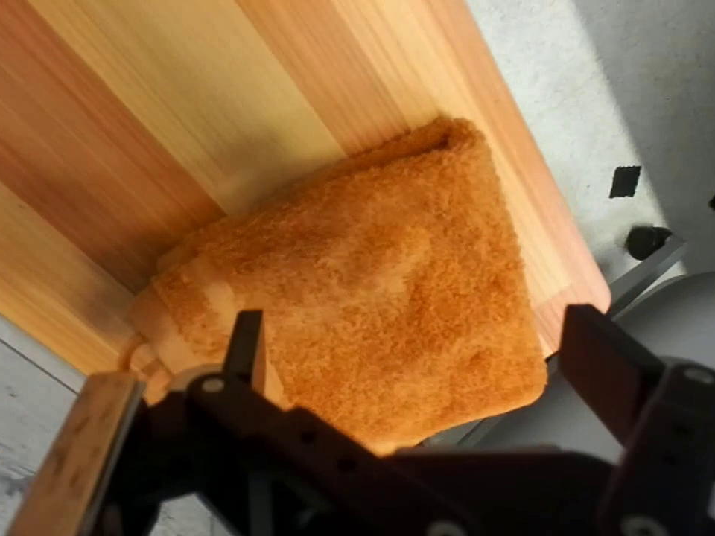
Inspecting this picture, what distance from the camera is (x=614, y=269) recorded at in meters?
1.18

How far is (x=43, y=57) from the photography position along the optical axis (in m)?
0.20

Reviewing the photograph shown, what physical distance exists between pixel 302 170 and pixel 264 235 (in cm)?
3.9

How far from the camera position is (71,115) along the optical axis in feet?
0.69

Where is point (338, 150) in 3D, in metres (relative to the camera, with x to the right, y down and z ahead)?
(-0.009, -0.053, 0.247)

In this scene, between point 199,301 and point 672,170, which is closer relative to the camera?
point 199,301

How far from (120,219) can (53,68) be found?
65mm

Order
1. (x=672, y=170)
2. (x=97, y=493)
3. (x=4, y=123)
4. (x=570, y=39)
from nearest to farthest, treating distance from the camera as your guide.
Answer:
(x=97, y=493) → (x=4, y=123) → (x=570, y=39) → (x=672, y=170)

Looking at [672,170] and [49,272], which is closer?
[49,272]

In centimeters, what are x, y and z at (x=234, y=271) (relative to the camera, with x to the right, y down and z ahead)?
(-5.0, 0.1, 21.9)

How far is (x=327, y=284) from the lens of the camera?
9.32 inches

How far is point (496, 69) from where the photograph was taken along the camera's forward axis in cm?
25.3

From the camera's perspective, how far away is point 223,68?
21.7cm

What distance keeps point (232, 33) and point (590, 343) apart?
6.69 inches

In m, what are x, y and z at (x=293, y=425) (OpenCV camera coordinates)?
(-0.011, 0.027, 0.092)

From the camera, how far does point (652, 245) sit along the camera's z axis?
45.68 inches

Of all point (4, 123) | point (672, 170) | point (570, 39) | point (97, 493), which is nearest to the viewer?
point (97, 493)

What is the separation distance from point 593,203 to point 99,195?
3.385ft

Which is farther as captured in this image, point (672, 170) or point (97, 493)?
point (672, 170)

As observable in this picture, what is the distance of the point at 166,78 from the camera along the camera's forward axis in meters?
0.21

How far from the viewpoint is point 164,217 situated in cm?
23.9

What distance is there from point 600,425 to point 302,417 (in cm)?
48.1
